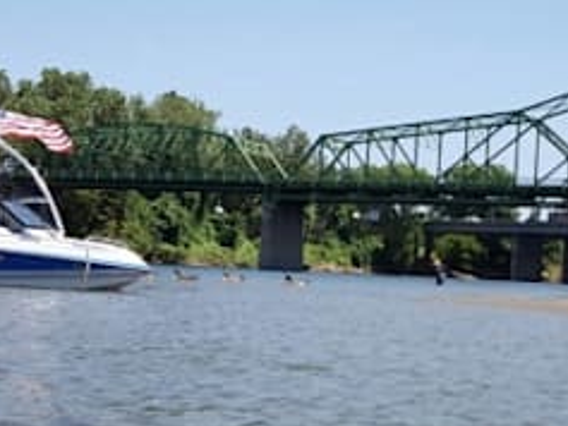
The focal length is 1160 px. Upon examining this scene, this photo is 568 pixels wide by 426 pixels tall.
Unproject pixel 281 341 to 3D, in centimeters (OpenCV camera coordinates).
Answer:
(-2, 251, 2290)

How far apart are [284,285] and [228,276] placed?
6361 mm

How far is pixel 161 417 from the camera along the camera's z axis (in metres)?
11.8

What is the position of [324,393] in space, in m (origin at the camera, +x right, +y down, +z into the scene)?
(0.50, 2.20, 14.15)

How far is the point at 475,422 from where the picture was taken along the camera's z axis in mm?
11978

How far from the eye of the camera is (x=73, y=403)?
12692 mm

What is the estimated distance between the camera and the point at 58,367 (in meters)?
16.2

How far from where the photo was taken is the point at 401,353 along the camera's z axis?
21083 mm

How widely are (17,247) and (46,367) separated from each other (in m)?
22.7

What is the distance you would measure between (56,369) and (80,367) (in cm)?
45

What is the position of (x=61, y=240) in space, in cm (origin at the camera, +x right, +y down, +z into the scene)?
(-713, 92, 3926)

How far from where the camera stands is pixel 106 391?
1383 cm

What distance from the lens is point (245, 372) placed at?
16439 millimetres

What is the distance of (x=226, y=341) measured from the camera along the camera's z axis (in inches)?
878

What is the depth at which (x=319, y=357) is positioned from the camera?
19.3 meters
